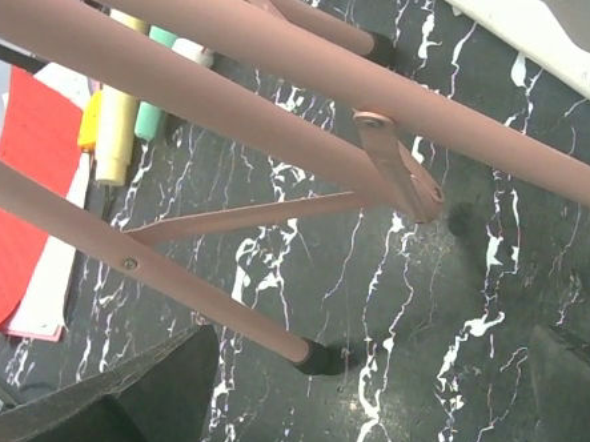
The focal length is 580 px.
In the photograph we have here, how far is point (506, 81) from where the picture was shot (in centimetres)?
30.3

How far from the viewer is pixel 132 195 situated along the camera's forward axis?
567mm

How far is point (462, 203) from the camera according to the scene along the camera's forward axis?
0.999ft

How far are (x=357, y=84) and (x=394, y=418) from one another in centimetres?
21.0

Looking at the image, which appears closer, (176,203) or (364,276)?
(364,276)

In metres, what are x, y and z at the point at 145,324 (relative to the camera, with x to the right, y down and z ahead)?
(-0.123, 0.087, 0.500)

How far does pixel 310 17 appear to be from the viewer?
0.300 meters

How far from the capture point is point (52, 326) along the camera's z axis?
618mm

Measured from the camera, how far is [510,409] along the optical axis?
256 mm

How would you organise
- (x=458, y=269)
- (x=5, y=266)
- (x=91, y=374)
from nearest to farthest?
(x=458, y=269)
(x=91, y=374)
(x=5, y=266)

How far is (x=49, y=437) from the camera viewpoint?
80 mm

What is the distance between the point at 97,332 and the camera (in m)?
0.554

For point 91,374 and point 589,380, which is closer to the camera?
point 589,380

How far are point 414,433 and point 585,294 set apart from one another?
0.374 ft

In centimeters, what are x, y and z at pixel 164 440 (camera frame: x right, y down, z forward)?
(-2.5, 4.3, 11.5)

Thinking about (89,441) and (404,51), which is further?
(404,51)

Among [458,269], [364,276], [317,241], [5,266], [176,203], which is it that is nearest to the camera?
[458,269]

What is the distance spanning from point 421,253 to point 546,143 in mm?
88

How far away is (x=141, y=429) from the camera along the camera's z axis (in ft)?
0.343

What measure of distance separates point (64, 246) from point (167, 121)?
19.3 centimetres

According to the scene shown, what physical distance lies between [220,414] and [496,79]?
28.4cm

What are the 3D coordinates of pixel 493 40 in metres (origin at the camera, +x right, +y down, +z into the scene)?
(0.110, -0.101, 0.315)

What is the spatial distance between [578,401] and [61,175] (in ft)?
2.177
